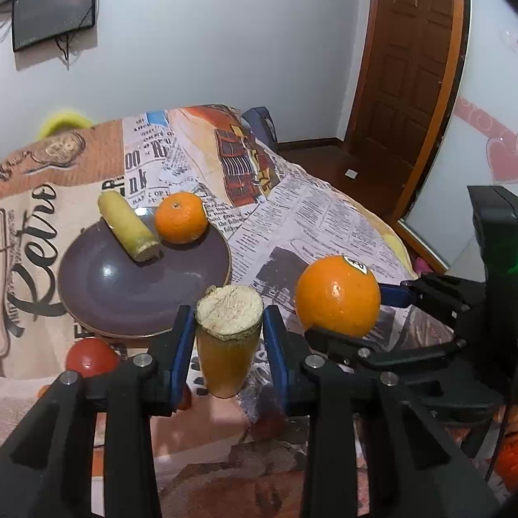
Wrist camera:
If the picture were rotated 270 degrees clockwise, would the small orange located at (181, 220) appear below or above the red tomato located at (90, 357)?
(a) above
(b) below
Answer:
a
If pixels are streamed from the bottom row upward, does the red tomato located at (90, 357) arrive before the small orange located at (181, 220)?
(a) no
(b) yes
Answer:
b
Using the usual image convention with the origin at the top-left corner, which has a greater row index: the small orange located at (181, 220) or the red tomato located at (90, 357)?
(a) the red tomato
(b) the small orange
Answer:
a
